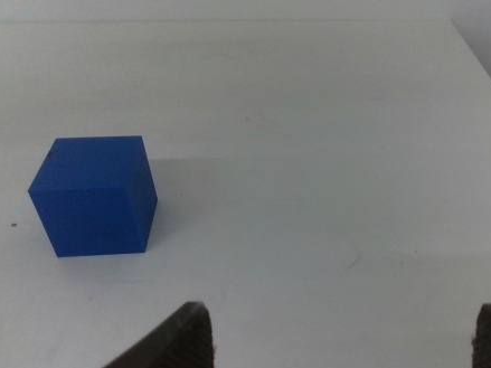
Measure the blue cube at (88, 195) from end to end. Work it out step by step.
True size ≈ 7.2 cm
Edge pixels: (32, 199), (155, 192)
Apparent size = √((155 - 32)² + (199 - 192)²) = 123 px
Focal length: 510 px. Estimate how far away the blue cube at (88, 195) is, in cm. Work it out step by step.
Distance from the camera = focal length × true size / apparent size = 510 × 7.2 / 123 = 29.9 cm
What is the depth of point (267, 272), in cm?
29.6
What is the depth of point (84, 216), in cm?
28.4
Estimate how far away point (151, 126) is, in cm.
41.5
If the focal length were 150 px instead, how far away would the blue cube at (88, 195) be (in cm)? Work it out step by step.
Distance from the camera = focal length × true size / apparent size = 150 × 7.2 / 123 = 8.8 cm
